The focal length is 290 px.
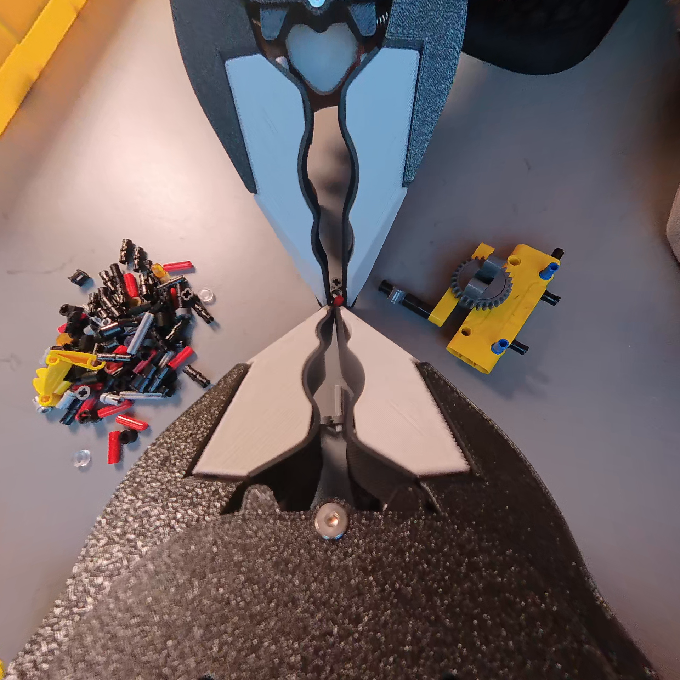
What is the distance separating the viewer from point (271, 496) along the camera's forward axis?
0.06 metres

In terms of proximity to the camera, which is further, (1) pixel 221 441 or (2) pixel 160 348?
(2) pixel 160 348

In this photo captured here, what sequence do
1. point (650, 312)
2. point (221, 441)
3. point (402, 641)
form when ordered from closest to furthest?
point (402, 641), point (221, 441), point (650, 312)

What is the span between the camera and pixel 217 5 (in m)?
0.09

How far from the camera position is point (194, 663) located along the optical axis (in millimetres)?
37

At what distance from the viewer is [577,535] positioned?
13.4 centimetres

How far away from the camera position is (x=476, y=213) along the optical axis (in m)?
0.18

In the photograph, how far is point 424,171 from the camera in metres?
0.18

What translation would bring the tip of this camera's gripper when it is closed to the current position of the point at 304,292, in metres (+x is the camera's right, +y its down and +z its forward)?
(-0.021, -0.014, 0.017)

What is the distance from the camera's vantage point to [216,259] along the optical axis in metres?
0.18

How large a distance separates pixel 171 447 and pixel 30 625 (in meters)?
0.16

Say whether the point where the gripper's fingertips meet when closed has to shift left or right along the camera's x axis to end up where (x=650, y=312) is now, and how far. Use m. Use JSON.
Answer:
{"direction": "right", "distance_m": 0.171}

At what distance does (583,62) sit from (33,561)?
0.45 metres

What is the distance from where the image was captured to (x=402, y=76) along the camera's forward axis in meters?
0.10

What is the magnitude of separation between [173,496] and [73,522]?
14.4 cm

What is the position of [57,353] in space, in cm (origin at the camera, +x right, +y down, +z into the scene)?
(-14.4, 0.7, 14.5)

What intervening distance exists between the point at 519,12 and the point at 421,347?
0.772 ft

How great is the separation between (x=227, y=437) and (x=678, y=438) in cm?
21.1

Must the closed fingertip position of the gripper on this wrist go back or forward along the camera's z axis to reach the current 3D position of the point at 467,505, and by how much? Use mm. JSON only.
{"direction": "back", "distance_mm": 94}

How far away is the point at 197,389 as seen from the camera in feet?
0.52

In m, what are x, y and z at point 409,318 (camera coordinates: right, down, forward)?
(0.040, -0.012, 0.163)

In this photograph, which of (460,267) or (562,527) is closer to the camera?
(562,527)

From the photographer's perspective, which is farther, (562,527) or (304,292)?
(304,292)

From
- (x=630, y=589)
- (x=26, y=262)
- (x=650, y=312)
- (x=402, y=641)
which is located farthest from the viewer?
(x=26, y=262)

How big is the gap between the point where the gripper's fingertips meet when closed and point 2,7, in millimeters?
284

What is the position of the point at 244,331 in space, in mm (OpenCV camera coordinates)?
(-55, -5, 165)

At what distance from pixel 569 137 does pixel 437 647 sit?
10.46 inches
